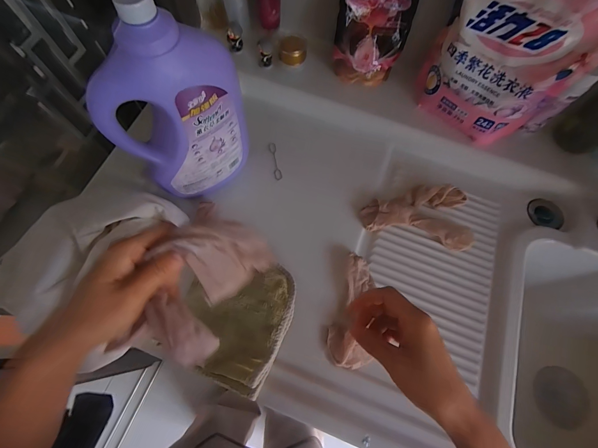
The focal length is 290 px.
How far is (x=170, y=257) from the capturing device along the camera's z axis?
236 millimetres

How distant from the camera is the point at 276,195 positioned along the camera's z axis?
529mm

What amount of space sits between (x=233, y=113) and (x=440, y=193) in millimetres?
362

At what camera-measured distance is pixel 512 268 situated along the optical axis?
0.48 metres

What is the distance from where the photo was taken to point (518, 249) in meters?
0.49

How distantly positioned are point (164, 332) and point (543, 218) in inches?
25.16

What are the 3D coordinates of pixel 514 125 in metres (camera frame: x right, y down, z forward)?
(0.368, -0.168, 0.502)

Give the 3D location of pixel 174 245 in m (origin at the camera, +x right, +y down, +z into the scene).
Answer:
(-0.100, 0.017, 0.235)

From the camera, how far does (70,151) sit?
1.02 meters

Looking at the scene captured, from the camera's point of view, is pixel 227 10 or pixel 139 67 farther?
pixel 227 10

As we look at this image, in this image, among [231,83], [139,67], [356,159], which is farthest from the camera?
[356,159]

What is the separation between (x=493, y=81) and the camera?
45.2 centimetres

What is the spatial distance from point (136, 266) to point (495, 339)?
495 mm

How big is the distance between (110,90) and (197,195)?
20.9 centimetres

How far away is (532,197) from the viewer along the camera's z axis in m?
0.55

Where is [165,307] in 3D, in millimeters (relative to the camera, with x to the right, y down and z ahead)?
(-104, 65, 228)

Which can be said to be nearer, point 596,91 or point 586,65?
point 586,65

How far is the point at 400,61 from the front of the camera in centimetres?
53.6

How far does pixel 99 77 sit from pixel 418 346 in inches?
15.67

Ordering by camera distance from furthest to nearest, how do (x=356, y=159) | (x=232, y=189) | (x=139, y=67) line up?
(x=356, y=159)
(x=232, y=189)
(x=139, y=67)

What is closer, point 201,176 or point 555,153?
point 201,176

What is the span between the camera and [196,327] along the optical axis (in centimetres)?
23.0
